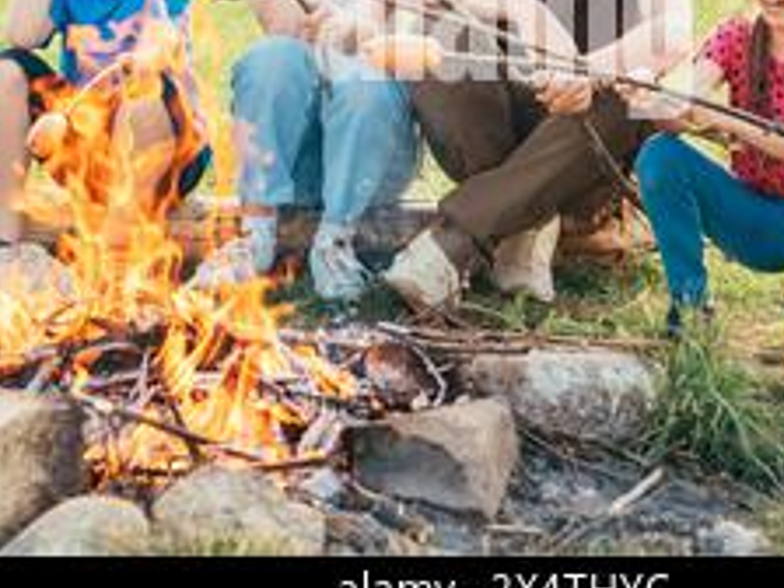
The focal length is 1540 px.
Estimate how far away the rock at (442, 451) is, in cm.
310.4
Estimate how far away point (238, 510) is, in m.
2.830
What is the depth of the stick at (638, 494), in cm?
315.6
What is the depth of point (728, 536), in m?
3.006
